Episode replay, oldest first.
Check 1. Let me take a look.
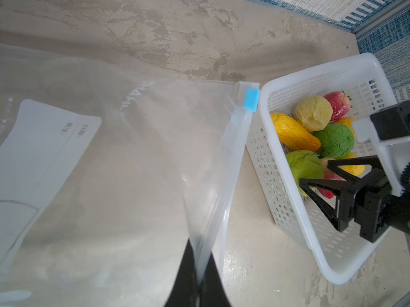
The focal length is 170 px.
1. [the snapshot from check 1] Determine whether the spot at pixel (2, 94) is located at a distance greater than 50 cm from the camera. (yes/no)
No.
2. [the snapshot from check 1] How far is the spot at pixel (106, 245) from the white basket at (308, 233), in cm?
25.5 cm.
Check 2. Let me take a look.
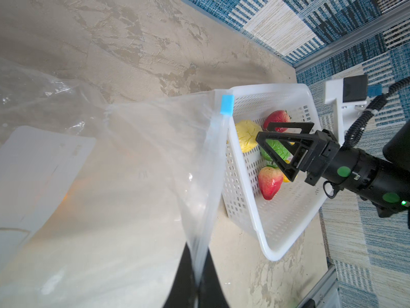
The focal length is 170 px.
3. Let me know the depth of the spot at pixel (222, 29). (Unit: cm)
44.8 cm.
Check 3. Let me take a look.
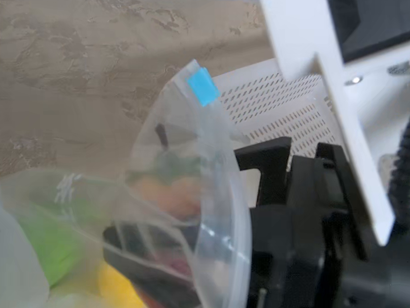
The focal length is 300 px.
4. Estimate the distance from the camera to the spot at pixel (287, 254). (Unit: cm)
8.8 cm.
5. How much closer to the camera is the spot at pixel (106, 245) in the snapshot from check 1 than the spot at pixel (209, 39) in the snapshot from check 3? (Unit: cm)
26.7 cm.
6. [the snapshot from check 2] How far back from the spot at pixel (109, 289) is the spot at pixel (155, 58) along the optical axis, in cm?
8.7 cm.
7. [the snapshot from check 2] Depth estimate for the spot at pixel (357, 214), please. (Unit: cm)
61.2 cm.
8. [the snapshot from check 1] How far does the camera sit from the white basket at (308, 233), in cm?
22.0 cm.
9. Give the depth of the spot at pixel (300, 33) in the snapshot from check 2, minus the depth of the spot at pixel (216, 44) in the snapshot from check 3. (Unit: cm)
8.3 cm.
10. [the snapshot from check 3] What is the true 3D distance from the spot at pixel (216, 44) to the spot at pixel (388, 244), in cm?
43.8 cm.
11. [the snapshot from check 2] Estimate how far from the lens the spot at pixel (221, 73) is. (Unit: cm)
42.1 cm.
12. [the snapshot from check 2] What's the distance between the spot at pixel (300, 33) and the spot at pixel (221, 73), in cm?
36.8 cm.
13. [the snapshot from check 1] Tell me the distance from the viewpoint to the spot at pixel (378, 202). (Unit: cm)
20.0 cm.
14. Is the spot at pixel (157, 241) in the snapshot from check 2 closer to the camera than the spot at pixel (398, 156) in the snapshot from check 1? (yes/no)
No.
